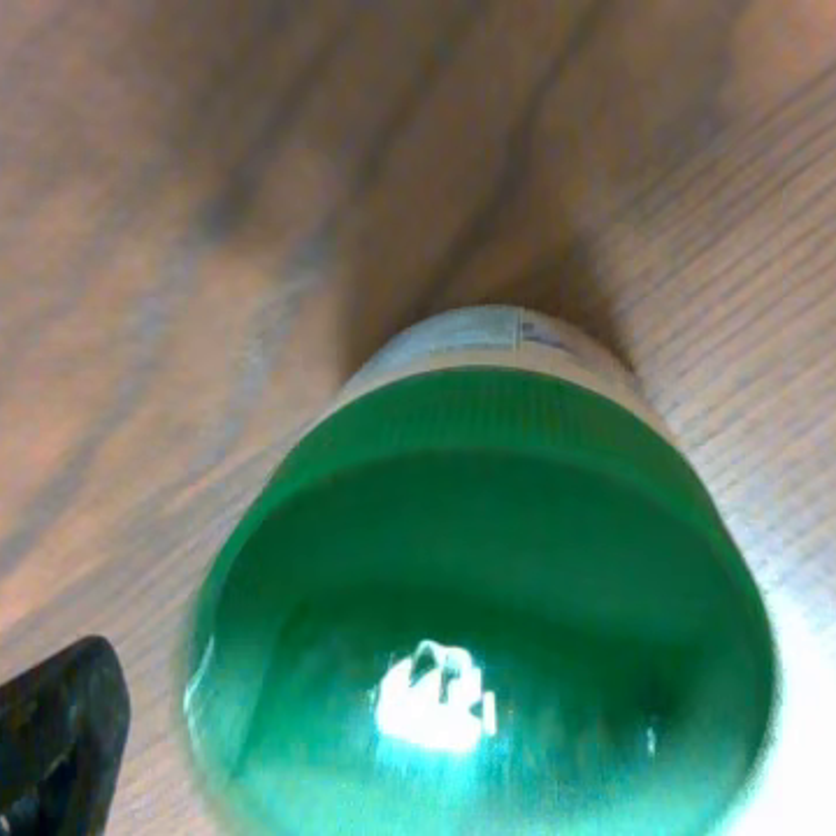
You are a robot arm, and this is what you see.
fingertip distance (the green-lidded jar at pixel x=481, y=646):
2.4 cm
